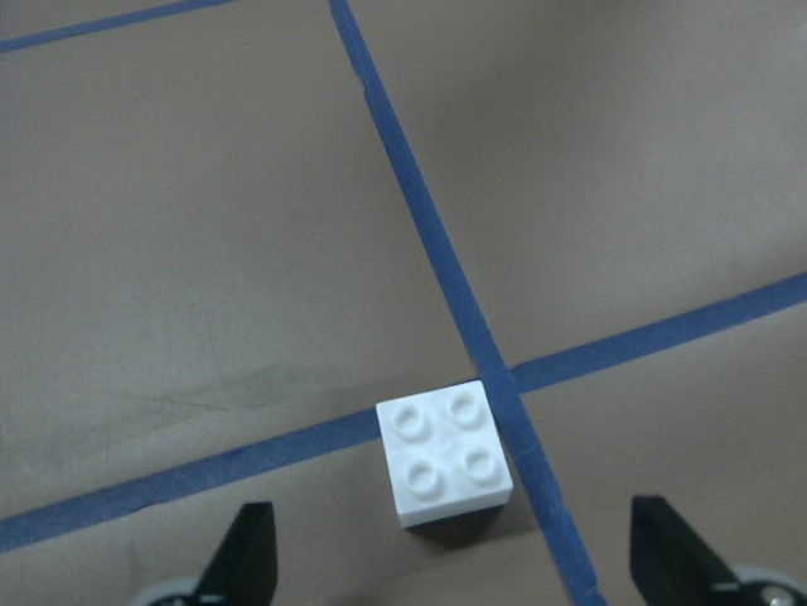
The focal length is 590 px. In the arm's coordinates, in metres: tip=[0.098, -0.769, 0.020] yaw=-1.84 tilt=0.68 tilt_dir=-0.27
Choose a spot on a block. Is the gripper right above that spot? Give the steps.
Block: pixel (447, 466)
Spot straight below the gripper: (449, 515)
Offset right in the image: about -0.001 m
Offset up in the image: about 0.011 m
Image right, in the arm's axes = (cos(yaw), sin(yaw)) = (cos(-1.84), sin(-1.84)) = (-0.266, -0.964)
Image up, in the arm's axes = (-sin(yaw), cos(yaw)) = (0.964, -0.266)
Move = offset right * image right + offset up * image up = -0.001 * (-0.266, -0.964) + 0.011 * (0.964, -0.266) = (0.011, -0.002) m
Target = tip + move = (0.098, -0.769) + (0.011, -0.002) = (0.109, -0.771) m
Length of the move = sqrt(0.011^2 + (-0.002)^2) = 0.011 m
Lined up (within 0.02 m)? 0.011 < 0.02, so yes
